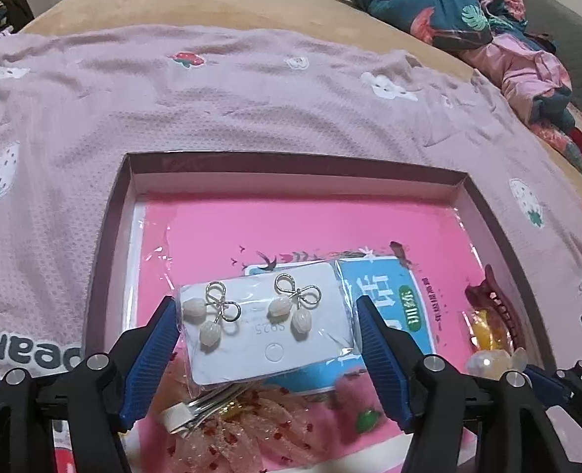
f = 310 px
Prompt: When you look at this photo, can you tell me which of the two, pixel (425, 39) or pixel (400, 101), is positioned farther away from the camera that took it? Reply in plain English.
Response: Pixel (425, 39) is deeper.

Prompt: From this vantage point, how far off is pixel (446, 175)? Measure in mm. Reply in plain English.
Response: I'd estimate 259 millimetres.

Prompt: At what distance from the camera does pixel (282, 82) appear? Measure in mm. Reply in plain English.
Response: Estimated at 322 millimetres.

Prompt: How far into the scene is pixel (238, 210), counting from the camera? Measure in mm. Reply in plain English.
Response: 215 millimetres or so.

